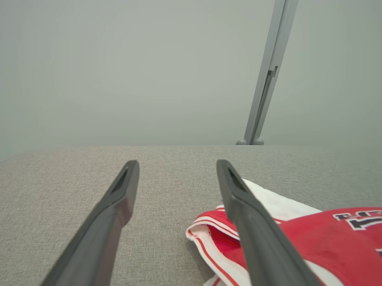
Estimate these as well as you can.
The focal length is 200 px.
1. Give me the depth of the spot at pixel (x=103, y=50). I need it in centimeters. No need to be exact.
It's 56 centimeters away.
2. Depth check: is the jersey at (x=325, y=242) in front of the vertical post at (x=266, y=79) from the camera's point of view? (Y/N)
Y
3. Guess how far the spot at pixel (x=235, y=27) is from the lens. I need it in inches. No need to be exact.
Close to 23 inches.
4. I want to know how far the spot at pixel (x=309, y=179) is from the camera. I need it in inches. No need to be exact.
Maybe 13 inches.
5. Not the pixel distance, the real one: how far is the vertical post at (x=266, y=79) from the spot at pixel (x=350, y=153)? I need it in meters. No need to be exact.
Roughly 0.35 meters in a straight line.
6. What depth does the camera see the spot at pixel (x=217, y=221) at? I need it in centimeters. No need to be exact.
Looks like 20 centimeters.
